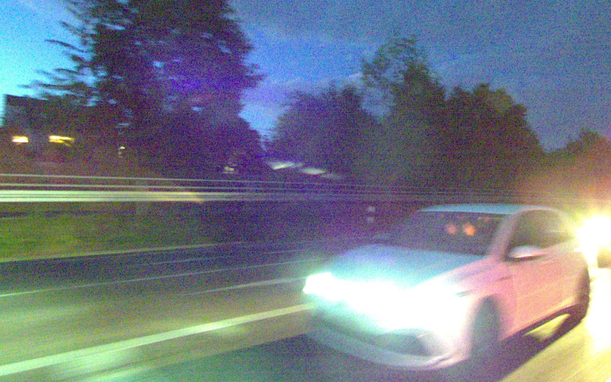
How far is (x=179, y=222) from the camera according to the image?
14.1m

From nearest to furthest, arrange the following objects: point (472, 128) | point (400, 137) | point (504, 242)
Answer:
point (504, 242) → point (400, 137) → point (472, 128)

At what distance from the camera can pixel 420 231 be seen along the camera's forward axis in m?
4.79

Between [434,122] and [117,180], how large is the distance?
2121cm

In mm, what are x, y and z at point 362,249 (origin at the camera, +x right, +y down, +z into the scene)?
(649, 627, 4685)

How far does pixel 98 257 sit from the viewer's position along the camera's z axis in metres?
10.9

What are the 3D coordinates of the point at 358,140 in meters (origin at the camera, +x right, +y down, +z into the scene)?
(3.15, -2.86, 24.70)

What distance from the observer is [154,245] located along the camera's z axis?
40.1 ft

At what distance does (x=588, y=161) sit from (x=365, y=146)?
1370 inches

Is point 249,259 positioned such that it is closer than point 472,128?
Yes

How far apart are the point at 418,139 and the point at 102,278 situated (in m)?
23.6

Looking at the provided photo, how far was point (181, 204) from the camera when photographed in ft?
58.3

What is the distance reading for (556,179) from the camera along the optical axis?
42.3 metres

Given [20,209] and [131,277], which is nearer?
[131,277]

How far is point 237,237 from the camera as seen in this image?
46.1 ft

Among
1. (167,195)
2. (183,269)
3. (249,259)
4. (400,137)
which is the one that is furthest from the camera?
(400,137)

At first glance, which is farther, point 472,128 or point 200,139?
point 472,128

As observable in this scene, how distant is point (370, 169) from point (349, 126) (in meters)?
3.32

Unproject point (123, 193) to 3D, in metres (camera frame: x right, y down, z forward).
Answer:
(-5.67, 0.08, 13.36)

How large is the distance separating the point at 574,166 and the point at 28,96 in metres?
49.9

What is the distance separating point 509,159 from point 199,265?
3064 cm

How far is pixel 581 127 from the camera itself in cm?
5466

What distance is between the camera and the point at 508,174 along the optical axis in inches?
1364
